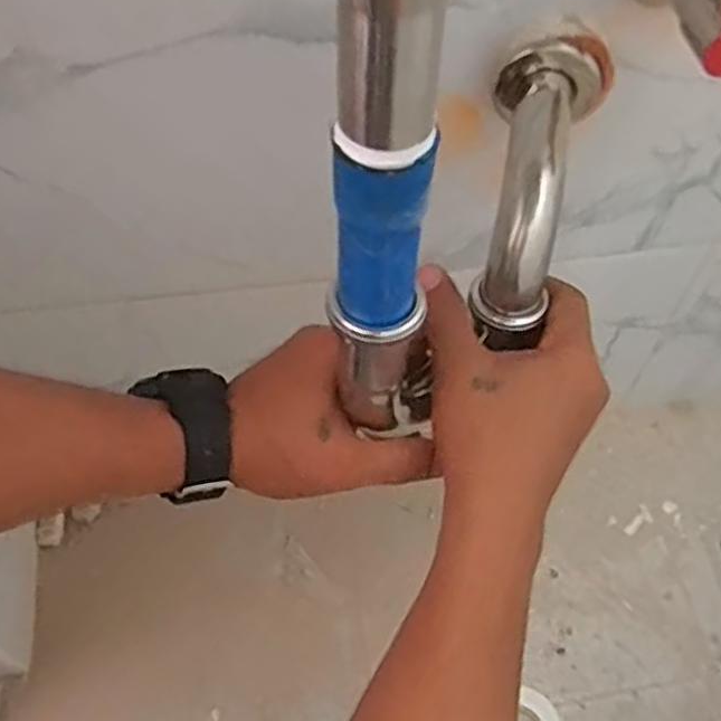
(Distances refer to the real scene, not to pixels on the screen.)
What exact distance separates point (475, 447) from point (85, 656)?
1.580ft

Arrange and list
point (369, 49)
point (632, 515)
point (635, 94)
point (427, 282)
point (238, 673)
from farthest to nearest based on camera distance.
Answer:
point (632, 515), point (238, 673), point (635, 94), point (427, 282), point (369, 49)

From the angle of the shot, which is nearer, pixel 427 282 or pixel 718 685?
pixel 427 282

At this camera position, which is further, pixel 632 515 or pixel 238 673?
pixel 632 515

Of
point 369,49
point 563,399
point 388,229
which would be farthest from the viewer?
point 563,399

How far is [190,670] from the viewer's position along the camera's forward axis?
68.9 cm

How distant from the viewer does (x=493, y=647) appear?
35.4 cm

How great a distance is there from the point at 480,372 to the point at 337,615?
390 mm

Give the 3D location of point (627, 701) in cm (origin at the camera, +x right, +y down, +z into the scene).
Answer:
(22.9, 29.1, 68.0)

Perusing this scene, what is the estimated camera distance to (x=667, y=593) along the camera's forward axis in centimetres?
73.1

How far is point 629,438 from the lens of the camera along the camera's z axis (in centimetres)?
81.2

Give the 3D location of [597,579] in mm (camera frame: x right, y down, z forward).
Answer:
(220, 203, 738)

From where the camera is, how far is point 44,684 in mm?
680

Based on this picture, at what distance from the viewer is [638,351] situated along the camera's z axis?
0.731 meters

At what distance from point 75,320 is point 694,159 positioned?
0.463 m

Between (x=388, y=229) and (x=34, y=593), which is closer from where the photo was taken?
(x=388, y=229)

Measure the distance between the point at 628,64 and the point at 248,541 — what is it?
1.676ft

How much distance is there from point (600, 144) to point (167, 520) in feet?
1.647

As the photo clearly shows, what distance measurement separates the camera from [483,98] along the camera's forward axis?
1.554 ft

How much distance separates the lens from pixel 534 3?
0.429 metres

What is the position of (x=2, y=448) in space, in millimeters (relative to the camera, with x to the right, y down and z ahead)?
(-138, 34, 312)

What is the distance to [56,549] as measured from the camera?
73.2 cm

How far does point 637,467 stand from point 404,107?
63.7 cm
